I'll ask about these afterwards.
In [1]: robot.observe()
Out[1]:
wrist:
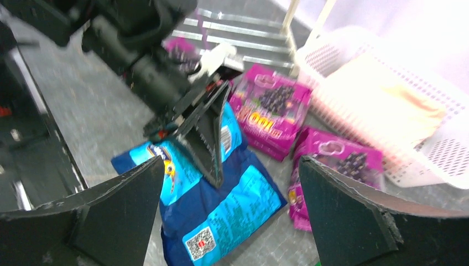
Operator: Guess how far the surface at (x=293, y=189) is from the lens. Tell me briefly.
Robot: Roughly 364 mm from the viewpoint.
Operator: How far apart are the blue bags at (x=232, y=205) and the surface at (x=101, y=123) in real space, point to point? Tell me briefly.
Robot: Looks like 269 mm.
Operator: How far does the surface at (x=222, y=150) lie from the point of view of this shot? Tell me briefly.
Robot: Approximately 298 mm.
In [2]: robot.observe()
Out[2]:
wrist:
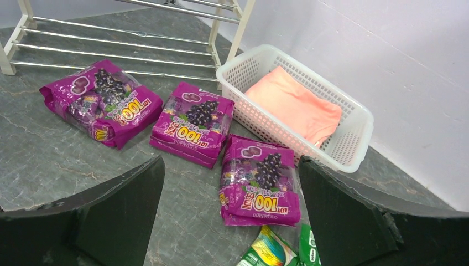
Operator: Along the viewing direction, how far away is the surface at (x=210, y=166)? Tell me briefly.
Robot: 459 mm or so.
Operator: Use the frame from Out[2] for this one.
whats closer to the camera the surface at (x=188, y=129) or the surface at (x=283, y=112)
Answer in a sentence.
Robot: The surface at (x=188, y=129) is closest.
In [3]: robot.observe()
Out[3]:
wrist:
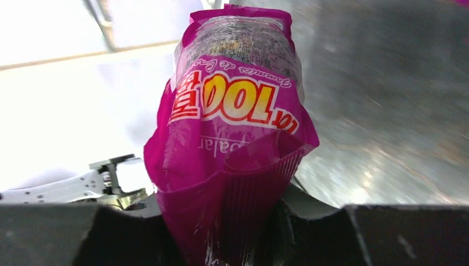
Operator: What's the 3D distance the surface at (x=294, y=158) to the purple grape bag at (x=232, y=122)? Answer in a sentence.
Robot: I'd say 23 mm.
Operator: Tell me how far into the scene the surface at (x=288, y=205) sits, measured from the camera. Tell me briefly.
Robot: 72 mm, roughly.
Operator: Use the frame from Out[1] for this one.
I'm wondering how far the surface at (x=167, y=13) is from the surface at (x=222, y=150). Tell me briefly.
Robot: roughly 164 mm
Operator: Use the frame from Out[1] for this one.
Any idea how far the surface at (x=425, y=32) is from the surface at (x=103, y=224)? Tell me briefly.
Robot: 736 mm or so.
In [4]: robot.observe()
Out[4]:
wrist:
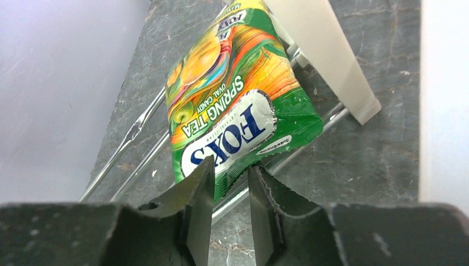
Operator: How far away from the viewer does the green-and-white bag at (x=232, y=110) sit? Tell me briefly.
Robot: Approximately 160 mm.
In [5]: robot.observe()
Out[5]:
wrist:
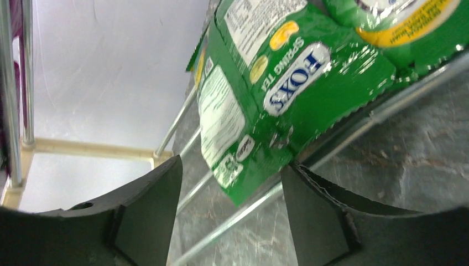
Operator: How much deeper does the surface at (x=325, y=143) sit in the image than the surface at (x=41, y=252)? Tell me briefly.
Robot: Close to 107 mm.
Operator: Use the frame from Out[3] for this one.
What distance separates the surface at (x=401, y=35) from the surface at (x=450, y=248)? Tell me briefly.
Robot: About 136 mm, straight-line.
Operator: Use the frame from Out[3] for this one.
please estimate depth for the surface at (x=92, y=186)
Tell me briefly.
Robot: Around 520 mm.
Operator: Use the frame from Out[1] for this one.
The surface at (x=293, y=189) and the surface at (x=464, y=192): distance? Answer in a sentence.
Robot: They're about 385 mm apart.
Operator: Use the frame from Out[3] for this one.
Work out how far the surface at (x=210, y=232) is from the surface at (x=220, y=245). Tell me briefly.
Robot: Straight line: 9 mm.
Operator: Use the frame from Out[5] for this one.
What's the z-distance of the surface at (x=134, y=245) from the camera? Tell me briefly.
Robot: About 78 mm.
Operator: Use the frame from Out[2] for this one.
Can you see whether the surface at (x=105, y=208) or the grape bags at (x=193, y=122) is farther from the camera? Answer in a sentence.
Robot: The grape bags at (x=193, y=122), it's more distant.
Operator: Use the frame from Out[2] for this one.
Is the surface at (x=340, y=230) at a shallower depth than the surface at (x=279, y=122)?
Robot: yes
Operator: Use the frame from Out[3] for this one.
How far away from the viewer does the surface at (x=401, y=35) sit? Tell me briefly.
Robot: Estimated at 129 mm.
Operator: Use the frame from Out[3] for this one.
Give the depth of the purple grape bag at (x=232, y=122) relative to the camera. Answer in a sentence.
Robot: The camera is 77 mm from the purple grape bag at (x=232, y=122).
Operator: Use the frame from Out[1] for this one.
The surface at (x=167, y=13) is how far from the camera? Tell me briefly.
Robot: Approximately 190 mm.
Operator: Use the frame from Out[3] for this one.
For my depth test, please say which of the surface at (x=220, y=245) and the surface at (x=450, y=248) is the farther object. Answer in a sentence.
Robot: The surface at (x=220, y=245), it's more distant.
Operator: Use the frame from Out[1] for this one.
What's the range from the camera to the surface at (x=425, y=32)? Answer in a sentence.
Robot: Its depth is about 556 mm.
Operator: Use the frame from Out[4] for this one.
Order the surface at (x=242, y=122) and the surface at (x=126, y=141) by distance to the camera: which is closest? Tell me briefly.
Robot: The surface at (x=242, y=122), by the look of it.
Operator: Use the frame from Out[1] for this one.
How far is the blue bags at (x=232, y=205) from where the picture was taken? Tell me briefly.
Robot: Approximately 282 mm.
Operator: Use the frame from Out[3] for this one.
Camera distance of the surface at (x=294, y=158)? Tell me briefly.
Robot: Maybe 78 mm.
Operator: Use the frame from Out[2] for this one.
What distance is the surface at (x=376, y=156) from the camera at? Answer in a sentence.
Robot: The camera is 670 mm from the surface at (x=376, y=156).
